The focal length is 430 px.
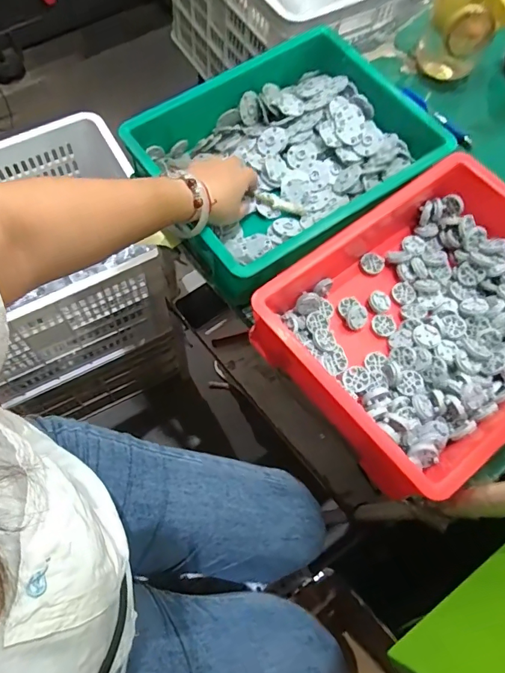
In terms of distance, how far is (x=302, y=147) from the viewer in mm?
656

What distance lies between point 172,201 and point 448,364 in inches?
14.21

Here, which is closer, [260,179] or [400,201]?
[400,201]

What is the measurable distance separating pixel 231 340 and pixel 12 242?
0.530 metres

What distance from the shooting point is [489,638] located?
12.30 inches

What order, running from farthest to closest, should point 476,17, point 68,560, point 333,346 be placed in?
point 476,17 > point 333,346 > point 68,560

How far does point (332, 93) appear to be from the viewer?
677 millimetres

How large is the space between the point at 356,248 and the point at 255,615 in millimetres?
468

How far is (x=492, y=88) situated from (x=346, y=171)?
353mm

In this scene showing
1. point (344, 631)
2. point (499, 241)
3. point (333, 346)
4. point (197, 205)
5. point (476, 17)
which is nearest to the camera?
point (197, 205)

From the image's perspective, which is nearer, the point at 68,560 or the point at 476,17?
the point at 68,560

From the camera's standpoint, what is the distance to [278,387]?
793 mm

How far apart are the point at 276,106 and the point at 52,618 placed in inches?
26.62

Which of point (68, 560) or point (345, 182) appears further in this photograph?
point (345, 182)

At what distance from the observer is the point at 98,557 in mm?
223

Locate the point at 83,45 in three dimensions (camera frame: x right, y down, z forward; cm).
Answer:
(-81.8, -134.9, 211.6)

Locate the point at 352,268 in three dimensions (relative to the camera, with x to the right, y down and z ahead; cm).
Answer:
(12.6, -8.3, 60.3)

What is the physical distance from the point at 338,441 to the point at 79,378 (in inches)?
23.95

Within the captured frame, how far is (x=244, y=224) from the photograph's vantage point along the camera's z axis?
0.604 meters

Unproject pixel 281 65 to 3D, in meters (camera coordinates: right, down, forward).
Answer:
(0.033, -0.377, 0.672)

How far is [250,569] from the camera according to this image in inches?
18.84

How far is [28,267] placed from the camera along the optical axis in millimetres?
327

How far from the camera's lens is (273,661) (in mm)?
405
